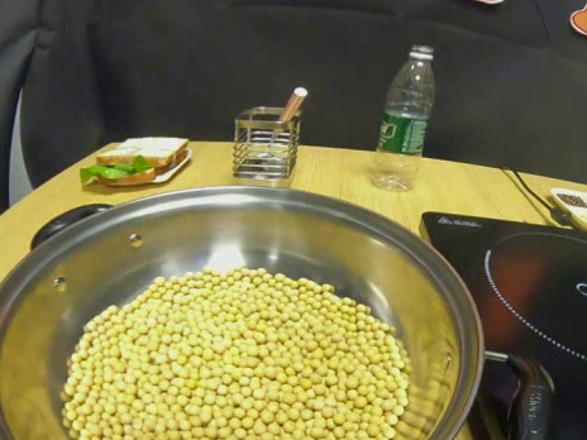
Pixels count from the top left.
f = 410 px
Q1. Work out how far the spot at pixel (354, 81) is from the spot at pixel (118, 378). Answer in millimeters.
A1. 685 mm

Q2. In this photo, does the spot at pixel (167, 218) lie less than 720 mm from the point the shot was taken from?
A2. yes

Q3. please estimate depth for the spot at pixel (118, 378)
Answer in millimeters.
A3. 205 mm

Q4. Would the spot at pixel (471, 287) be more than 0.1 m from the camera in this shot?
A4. yes

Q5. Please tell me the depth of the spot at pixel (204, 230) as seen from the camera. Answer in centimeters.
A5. 30.9 cm

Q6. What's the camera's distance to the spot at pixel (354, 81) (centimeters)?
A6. 72.8 cm

